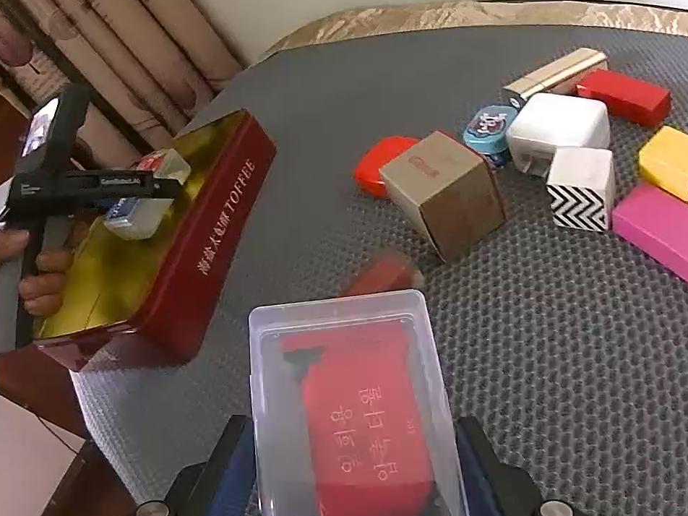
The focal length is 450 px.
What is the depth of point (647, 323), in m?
0.17
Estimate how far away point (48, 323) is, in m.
0.32
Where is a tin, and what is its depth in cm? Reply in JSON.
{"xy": [218, 233], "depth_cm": 32.1}
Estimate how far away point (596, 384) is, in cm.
16.9
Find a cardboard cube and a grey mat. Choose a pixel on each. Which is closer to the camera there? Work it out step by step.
Cardboard cube: at (449, 190), depth ≈ 19.9 cm
Grey mat: at (645, 436), depth ≈ 14.8 cm
Depths: 14.8 < 19.9
Answer: grey mat
